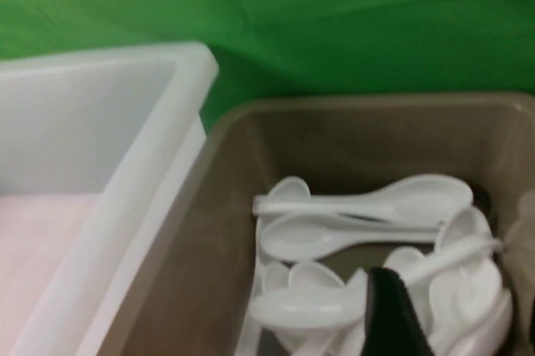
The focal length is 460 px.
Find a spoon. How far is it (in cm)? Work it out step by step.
Position in the image: (420, 200)
Edge pixels: (254, 201), (471, 201)
Span in the image = 471 - 254 = 217 px
Actual span ≈ 14.7 cm
Depth = focal length · actual span / span in the image = 460 · 14.7 / 217 = 31.2 cm
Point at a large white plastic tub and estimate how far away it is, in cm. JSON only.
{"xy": [86, 134], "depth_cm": 36.0}
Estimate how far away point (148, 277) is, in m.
0.24
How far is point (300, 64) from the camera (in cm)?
32.1
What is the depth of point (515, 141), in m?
0.28
